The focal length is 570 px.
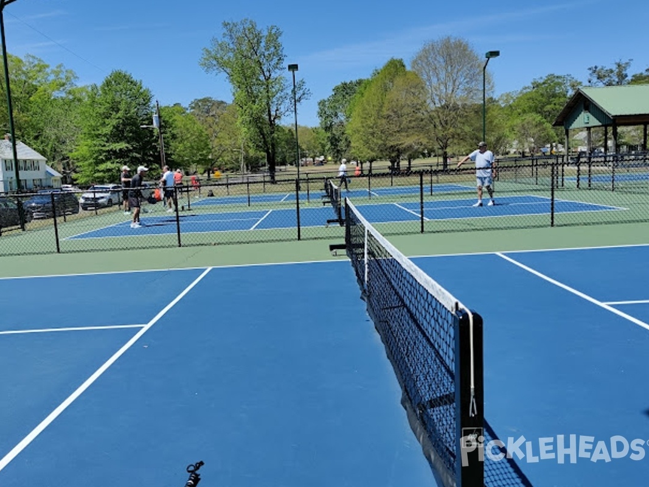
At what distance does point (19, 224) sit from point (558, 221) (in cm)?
2035

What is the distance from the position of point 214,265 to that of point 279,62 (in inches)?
1590

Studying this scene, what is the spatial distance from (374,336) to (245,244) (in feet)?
27.9

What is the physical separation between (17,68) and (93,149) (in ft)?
84.8

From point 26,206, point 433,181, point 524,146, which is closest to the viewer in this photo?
point 26,206

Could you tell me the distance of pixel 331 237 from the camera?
1462cm

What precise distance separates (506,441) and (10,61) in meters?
79.7

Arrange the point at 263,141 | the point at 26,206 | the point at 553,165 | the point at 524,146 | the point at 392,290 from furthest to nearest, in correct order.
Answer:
the point at 524,146, the point at 263,141, the point at 26,206, the point at 553,165, the point at 392,290

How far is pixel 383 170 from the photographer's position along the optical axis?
223 feet

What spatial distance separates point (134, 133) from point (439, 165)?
101ft

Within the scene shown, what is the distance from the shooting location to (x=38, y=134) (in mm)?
75335

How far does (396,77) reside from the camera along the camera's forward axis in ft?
165

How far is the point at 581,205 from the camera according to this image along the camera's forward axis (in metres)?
19.5

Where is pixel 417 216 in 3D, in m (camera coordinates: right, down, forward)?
(3.11, -0.90, 19.01)

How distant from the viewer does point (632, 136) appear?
7378 centimetres

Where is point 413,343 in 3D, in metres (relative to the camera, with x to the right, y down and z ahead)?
(0.77, 0.87, 4.93)

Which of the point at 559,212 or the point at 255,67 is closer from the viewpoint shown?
the point at 559,212

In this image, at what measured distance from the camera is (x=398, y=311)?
588cm

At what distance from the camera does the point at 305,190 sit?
131 ft

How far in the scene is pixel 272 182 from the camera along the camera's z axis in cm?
1945

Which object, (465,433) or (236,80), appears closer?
(465,433)

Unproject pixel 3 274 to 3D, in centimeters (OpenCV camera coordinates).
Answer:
(-683, 65, 1192)

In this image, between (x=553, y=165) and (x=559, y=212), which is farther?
(x=559, y=212)
